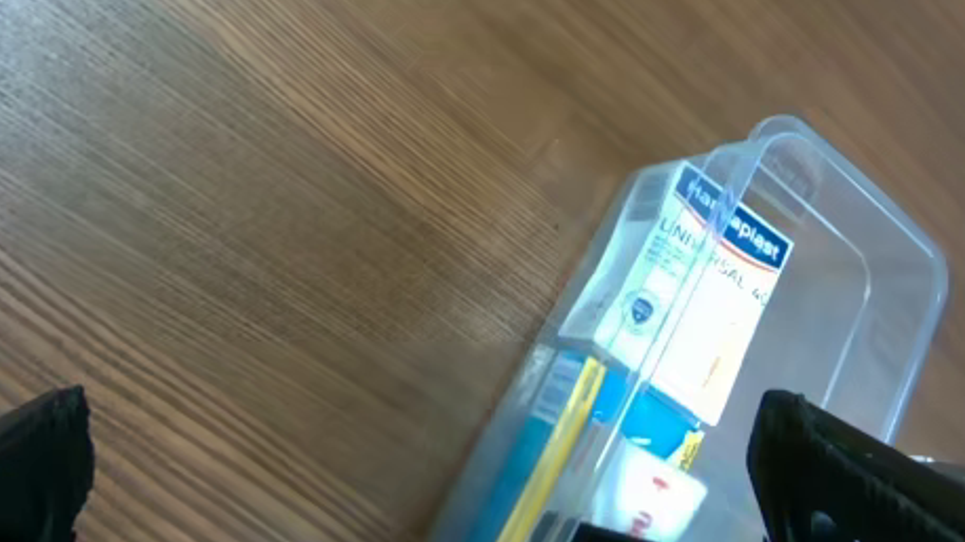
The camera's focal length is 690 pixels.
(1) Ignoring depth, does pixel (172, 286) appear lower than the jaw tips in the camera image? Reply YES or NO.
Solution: NO.
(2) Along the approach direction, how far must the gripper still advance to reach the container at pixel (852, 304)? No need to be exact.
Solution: Still 21 centimeters.
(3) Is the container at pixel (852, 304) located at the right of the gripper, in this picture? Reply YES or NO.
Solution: YES.
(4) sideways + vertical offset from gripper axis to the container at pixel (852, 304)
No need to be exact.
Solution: Go 22 centimeters right and 14 centimeters down.
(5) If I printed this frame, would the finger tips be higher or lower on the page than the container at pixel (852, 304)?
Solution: In the frame, the finger tips appear lower than the container at pixel (852, 304).
